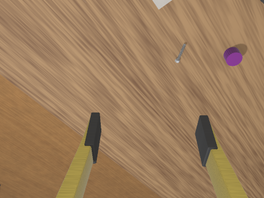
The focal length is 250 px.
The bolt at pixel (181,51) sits three hundred sixty-eight millimetres from the camera.
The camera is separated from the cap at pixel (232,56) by three hundred fifty-eight millimetres.
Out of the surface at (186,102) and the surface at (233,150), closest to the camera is the surface at (186,102).
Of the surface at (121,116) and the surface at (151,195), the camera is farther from the surface at (151,195).
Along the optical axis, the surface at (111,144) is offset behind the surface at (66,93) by eighty-four millimetres.
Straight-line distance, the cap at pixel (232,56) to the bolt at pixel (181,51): seventy-two millimetres.
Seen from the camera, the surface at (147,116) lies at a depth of four hundred fifty-nine millimetres.
